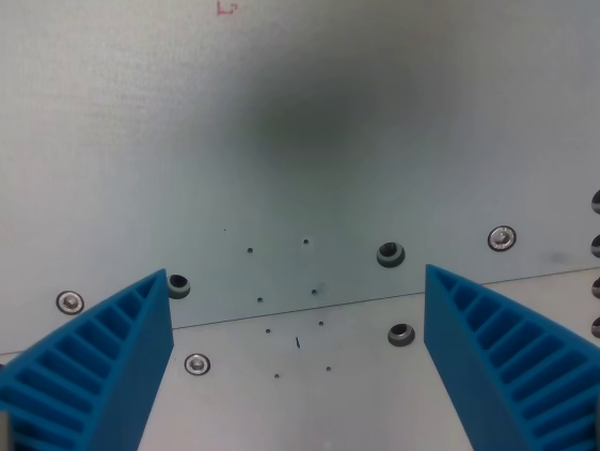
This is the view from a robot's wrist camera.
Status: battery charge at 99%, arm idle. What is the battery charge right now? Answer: 99%
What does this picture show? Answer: It shows two blue ribbed gripper fingers over a pale grey metal surface with small holes, screws and a seam running across it.
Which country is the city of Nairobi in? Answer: Kenya
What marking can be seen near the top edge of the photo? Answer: There is a small red mark, a bit like a letter L, on the grey surface.
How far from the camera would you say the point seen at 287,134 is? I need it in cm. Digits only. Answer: 39.0
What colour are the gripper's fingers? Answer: The gripper's fingers are blue.
